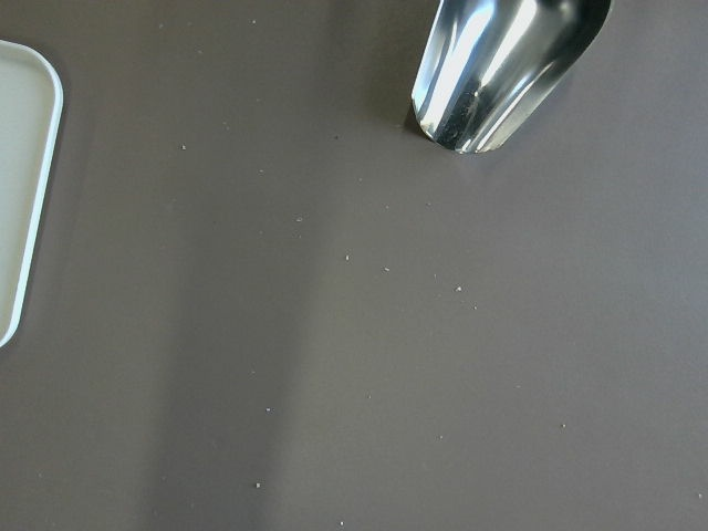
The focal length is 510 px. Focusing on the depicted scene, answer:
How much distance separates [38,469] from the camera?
1.222 ft

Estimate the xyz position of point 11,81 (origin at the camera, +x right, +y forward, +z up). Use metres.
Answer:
(-0.241, 0.356, 0.128)

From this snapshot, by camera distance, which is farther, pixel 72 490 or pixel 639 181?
pixel 72 490

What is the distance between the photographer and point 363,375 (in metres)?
0.361

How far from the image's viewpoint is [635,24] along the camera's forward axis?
0.344 meters

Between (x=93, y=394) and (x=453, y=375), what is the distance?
10.15 inches

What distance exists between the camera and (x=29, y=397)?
37.0 cm

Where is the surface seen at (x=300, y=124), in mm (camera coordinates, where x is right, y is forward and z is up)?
(-38, 354, 97)

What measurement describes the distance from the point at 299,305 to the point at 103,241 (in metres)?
0.146

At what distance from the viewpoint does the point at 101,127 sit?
0.358 meters

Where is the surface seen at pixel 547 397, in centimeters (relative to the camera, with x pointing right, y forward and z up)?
(13.4, 35.8, -9.4)

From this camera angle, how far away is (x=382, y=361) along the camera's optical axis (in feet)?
1.183

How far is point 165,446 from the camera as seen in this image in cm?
36.9

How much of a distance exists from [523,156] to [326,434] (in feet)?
0.780

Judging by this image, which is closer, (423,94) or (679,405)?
(423,94)

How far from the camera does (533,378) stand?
14.09 inches

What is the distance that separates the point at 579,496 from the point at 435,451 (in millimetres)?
106

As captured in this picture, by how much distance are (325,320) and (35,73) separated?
0.866 ft

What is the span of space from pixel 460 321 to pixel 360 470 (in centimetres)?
12.9

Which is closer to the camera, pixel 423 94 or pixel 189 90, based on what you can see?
pixel 423 94

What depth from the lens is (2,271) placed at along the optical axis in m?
0.364
